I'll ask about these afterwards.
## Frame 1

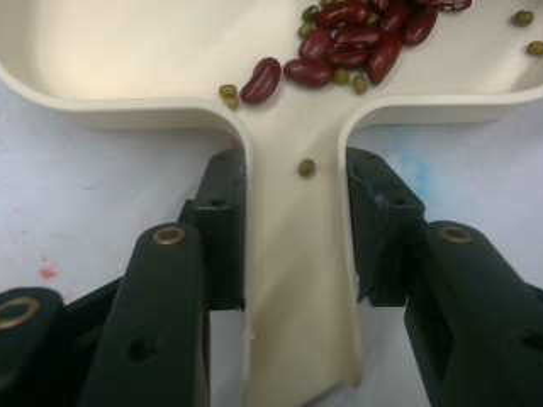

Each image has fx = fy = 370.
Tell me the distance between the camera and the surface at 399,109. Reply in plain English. That's 0.092m.
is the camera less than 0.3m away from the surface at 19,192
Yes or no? yes
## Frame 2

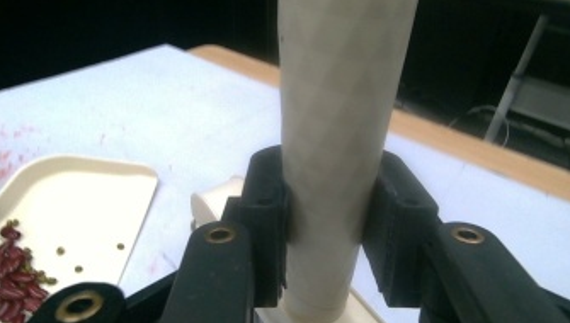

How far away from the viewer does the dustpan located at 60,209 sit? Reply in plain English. Estimated at 0.311m.
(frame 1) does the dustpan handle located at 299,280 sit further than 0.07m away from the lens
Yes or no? yes
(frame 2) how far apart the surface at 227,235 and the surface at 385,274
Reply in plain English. Looks like 0.036m.
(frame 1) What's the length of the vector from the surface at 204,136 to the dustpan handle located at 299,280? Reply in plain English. Approximately 0.053m.
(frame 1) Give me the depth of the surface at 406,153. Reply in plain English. Roughly 0.115m from the viewpoint.
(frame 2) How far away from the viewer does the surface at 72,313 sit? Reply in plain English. Estimated at 0.057m.
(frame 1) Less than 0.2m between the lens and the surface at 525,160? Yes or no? yes
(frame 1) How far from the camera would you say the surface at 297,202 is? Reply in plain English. Looks like 0.098m.
